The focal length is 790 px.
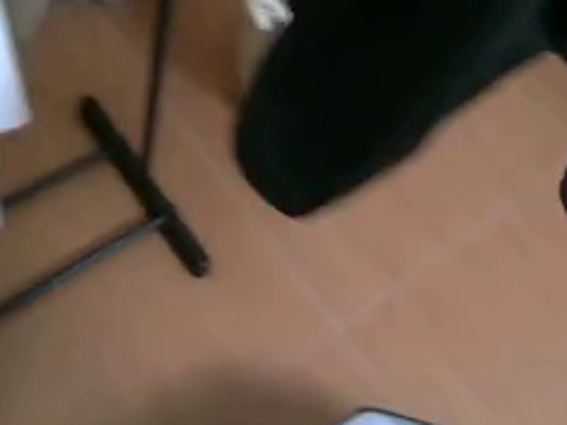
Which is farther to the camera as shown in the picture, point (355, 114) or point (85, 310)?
point (85, 310)

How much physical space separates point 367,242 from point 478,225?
22.6 cm

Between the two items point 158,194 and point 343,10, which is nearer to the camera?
point 343,10

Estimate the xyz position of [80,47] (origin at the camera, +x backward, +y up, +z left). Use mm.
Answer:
(-1526, 326, 400)

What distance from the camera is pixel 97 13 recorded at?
1.571m

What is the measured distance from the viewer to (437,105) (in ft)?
1.837

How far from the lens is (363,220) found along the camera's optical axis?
1.486m

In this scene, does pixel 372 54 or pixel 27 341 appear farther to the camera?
pixel 27 341

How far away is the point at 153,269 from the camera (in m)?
1.356

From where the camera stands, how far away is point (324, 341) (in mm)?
1365

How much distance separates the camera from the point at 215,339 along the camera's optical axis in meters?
1.326

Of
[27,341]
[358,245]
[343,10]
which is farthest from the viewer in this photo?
[358,245]

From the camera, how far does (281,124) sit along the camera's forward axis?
0.668m

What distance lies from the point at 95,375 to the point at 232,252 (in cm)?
31.9

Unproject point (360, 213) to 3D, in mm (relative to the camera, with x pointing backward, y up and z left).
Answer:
(-1492, 0, -139)

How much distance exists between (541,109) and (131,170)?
0.871 metres

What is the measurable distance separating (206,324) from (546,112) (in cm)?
86.2

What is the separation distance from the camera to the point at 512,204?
1573mm

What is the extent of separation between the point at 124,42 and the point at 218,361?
66.3 cm

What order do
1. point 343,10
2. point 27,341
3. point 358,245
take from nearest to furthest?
point 343,10, point 27,341, point 358,245

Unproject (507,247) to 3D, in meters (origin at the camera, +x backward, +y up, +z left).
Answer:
(-1.528, -0.064, -0.416)

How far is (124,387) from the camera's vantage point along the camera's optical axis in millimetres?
1259

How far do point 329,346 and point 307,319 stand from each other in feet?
0.189
